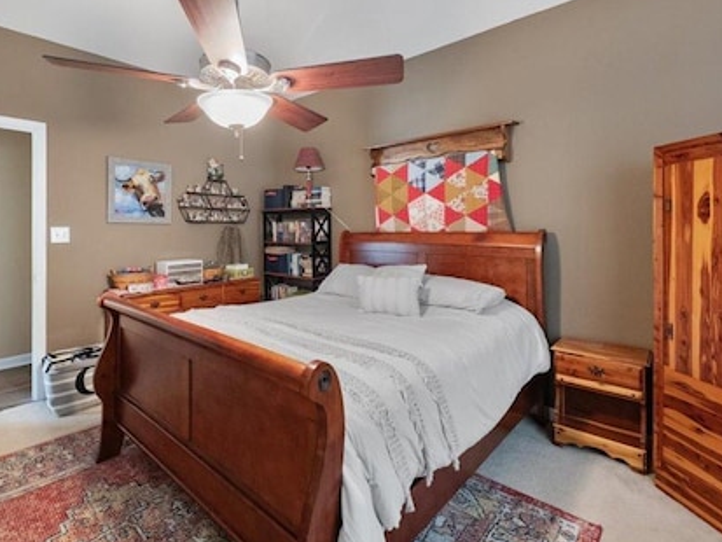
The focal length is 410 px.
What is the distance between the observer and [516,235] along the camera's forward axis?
10.2 feet

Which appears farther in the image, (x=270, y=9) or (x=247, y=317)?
(x=270, y=9)

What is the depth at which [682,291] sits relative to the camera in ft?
7.51

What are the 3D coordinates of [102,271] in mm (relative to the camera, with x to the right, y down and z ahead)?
(-2304, 4, 3280)

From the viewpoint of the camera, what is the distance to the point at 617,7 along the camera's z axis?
2713mm

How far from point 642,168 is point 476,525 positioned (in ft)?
7.36

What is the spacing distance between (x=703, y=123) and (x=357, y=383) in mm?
2494

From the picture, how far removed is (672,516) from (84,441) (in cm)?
314

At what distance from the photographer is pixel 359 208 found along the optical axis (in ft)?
13.1

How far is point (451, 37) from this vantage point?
3.30m

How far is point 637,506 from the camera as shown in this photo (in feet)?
7.53

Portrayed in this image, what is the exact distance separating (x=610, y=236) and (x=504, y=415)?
136 centimetres

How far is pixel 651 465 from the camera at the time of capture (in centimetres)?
261

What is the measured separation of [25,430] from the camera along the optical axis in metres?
2.50

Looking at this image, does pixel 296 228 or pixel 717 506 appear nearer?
pixel 717 506

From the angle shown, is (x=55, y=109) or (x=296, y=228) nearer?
(x=55, y=109)

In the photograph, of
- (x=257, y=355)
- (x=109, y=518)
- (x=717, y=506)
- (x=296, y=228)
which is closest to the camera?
(x=257, y=355)

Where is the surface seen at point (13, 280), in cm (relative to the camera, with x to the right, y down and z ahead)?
(-357, 10, 365)

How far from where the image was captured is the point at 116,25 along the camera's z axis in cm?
284

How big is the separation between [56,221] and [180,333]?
225cm

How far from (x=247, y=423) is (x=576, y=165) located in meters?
2.68

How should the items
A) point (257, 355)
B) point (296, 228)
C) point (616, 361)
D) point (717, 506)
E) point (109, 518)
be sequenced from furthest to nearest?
1. point (296, 228)
2. point (616, 361)
3. point (717, 506)
4. point (109, 518)
5. point (257, 355)

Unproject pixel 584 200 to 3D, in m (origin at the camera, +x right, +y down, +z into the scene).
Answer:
(1.44, -0.50, 2.95)
